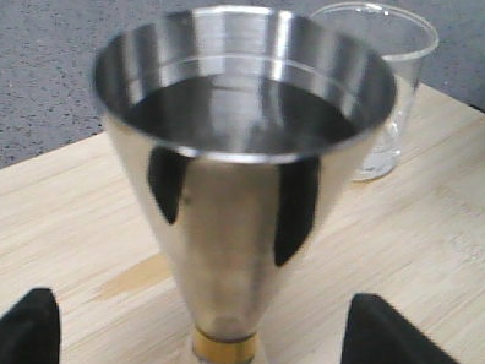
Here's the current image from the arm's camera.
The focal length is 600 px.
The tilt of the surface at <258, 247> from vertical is 13 degrees.
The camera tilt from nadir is 51 degrees.
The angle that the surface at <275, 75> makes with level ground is 57 degrees.
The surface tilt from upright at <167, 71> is 28 degrees.
